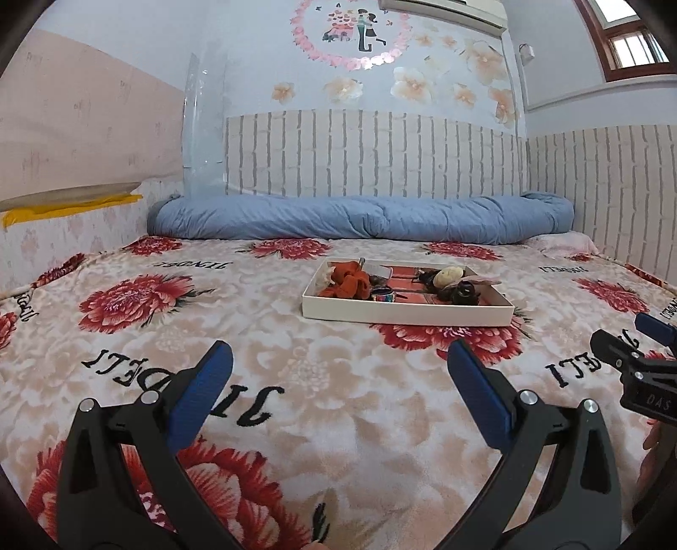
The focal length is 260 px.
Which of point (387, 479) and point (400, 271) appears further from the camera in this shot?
point (400, 271)

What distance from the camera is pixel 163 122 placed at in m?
0.92

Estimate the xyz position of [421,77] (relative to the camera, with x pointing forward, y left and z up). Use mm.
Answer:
(1141, -474, 1094)

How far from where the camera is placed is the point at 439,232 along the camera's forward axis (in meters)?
0.95

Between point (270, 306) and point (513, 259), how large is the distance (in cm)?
79.3

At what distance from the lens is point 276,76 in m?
1.14

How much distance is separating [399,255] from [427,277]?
23.1 centimetres

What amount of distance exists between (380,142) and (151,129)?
45.76 inches

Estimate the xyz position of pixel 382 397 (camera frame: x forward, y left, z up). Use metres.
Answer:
(0.232, -0.043, -0.125)

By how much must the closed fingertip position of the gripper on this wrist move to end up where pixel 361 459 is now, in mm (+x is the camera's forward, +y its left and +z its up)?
(29, -17, -109)

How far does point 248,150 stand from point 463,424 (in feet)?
4.80

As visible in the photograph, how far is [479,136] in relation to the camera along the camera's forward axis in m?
1.24

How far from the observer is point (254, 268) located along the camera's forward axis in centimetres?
60.3

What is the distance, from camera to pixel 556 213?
0.87 m

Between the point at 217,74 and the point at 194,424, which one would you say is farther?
the point at 217,74

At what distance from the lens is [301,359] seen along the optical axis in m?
0.29

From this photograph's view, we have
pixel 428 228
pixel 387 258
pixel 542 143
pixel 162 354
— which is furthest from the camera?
pixel 542 143

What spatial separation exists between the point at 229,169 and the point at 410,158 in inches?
39.25

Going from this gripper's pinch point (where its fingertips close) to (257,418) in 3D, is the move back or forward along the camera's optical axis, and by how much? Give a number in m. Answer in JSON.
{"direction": "forward", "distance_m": 0.065}

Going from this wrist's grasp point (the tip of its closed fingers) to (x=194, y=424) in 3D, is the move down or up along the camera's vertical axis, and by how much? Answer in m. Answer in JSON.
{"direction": "down", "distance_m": 0.019}

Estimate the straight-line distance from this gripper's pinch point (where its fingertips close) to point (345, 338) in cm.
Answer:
21.2

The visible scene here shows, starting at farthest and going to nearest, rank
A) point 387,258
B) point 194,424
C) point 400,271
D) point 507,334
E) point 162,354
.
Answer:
point 387,258, point 400,271, point 507,334, point 162,354, point 194,424

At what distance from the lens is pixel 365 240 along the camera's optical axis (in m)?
0.95

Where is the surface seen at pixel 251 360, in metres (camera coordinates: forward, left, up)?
(0.275, 0.100, -0.103)

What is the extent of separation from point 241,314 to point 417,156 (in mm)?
1277

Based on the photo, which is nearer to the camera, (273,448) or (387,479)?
(387,479)

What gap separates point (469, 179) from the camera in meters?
1.32
